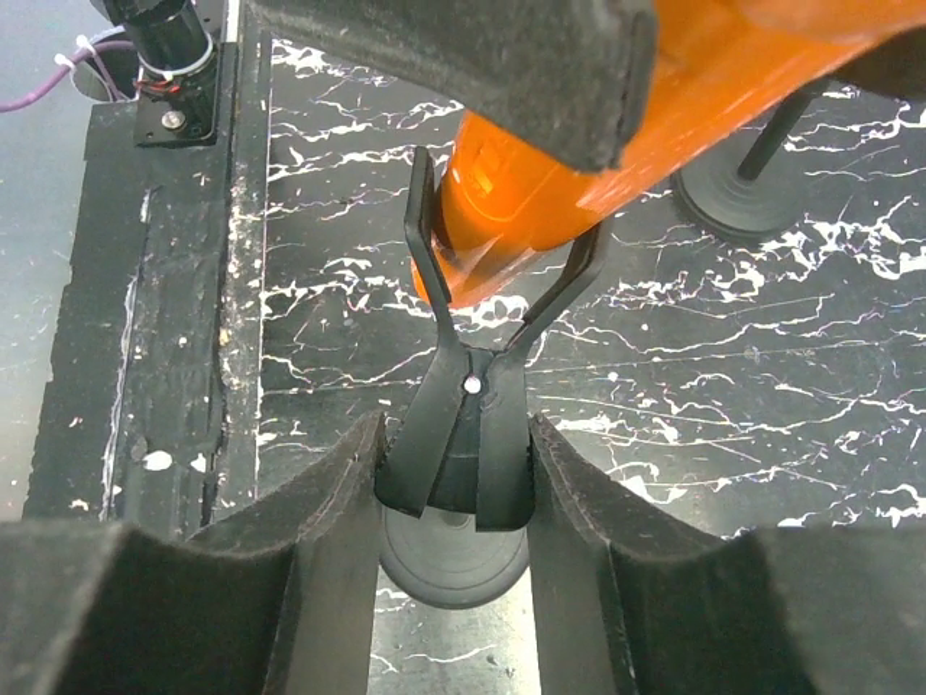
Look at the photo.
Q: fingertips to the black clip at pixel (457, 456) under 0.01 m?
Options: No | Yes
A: No
